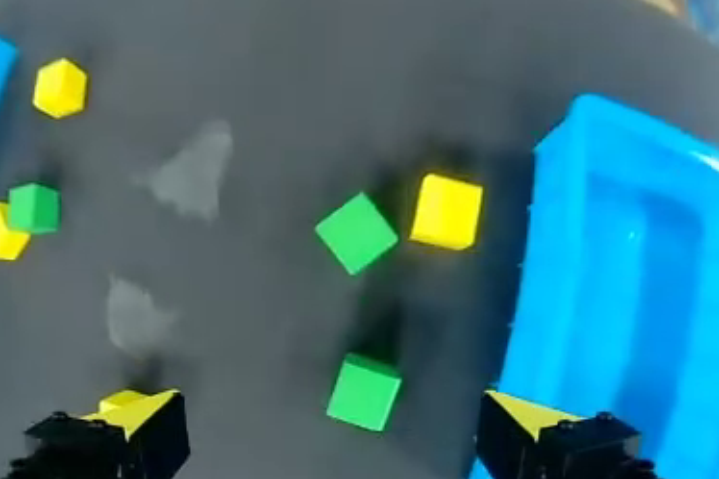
Operator: With the camera looking straight north, which compass direction, east or west, leads from the green cube at (x=358, y=235) toward the stray yellow cube at (x=2, y=241)?
Robot: west
Operator: If I poke the stray yellow cube at (x=2, y=241) on its right side, will it slide toward the centre of the photo?
Robot: no
